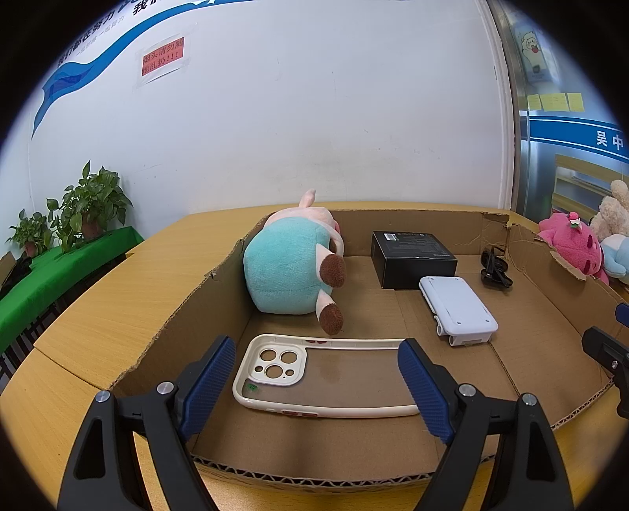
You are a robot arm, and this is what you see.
What depth would a depth sensor at the camera report for the teal-and-pink plush near 291,267?
1. 8.1 inches 2. 4.0 inches 3. 16.4 inches 4. 2.0 inches
1.
Which of the cream phone case near 322,374 and the black box near 413,256 is at the greater distance from the camera?
1. the black box 2. the cream phone case
1.
Quick check: how far is pixel 289,286 from the black box near 413,256?
1. 25.2 inches 2. 50.6 inches 3. 12.5 inches 4. 6.2 inches
4.
Would the shallow cardboard tray near 205,299 be more than 4 inches from the camera in this shot?
1. No 2. Yes
2.
need distance the teal-and-pink plush near 291,267 to the cream phone case near 322,374
1. 7.5 inches 2. 5.2 inches 3. 2.6 inches 4. 3.7 inches
4.
In terms of depth, which comes first from the camera: pixel 162,295 or pixel 165,96?
1. pixel 165,96 2. pixel 162,295
2.
Which one is more distant from the lens: pixel 390,174 or pixel 214,422?
1. pixel 390,174 2. pixel 214,422
1.
the depth at pixel 289,286?
1. 48.6 inches 2. 15.0 inches 3. 8.3 inches 4. 27.0 inches
3.
